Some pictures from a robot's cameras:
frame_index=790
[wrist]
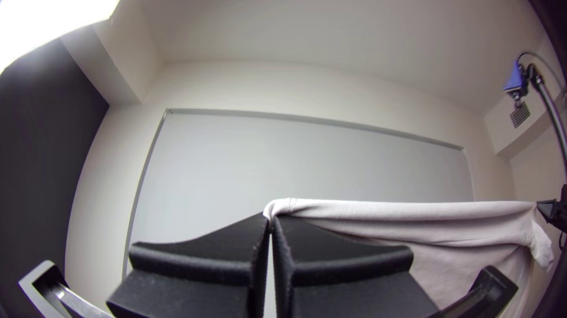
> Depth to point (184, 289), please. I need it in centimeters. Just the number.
3.5
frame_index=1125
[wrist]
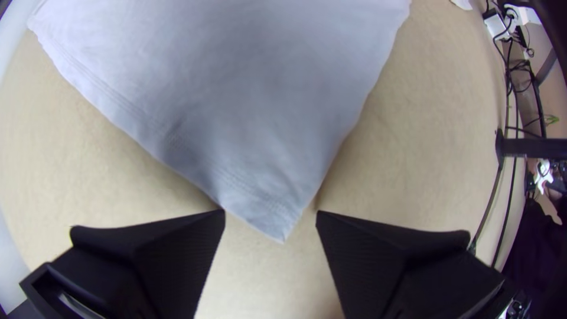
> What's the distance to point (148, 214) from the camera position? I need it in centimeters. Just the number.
11.2
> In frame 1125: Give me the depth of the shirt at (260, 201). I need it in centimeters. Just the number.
11.9
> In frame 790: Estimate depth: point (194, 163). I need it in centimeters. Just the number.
85.1
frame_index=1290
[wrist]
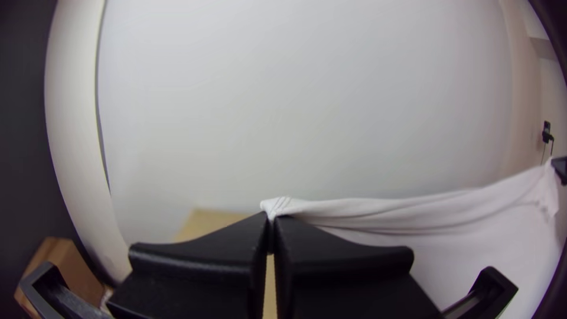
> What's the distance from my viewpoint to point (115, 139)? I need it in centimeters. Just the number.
55.5
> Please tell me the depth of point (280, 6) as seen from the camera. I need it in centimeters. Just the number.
41.6
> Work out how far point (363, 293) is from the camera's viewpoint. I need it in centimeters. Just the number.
3.6
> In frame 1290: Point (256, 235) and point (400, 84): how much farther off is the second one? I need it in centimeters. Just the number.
40.1
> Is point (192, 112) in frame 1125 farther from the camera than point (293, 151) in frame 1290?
No
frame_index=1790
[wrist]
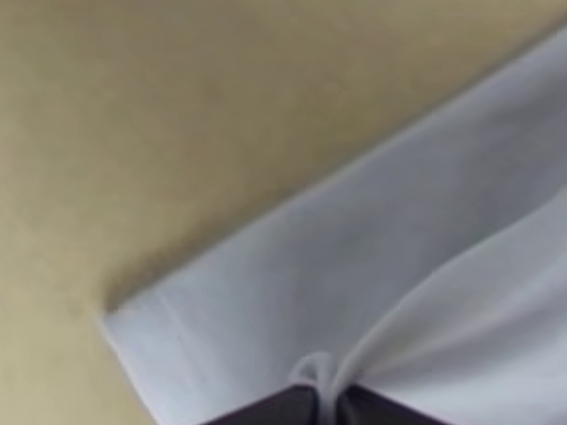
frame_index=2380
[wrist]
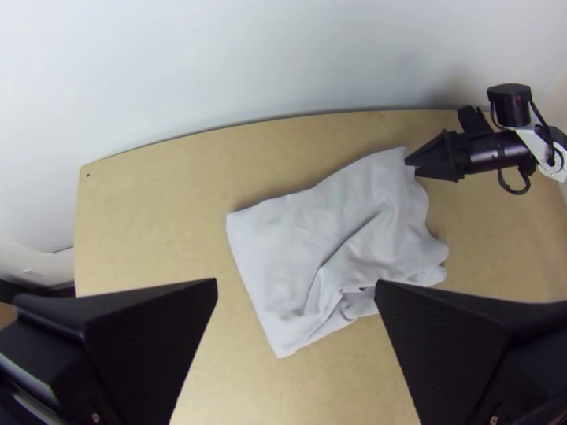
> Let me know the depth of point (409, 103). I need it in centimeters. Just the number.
55.7
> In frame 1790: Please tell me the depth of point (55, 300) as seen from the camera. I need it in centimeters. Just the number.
20.3
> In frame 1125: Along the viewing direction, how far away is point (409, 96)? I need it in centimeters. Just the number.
12.9
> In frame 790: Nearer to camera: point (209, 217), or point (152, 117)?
point (209, 217)
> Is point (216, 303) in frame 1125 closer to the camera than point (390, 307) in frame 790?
No
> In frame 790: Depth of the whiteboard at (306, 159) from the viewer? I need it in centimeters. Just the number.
82.6
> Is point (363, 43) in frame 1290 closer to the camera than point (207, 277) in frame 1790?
No
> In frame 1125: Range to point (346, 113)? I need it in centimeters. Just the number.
12.3
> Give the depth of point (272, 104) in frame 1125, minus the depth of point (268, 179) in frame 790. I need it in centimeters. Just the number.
-68.6
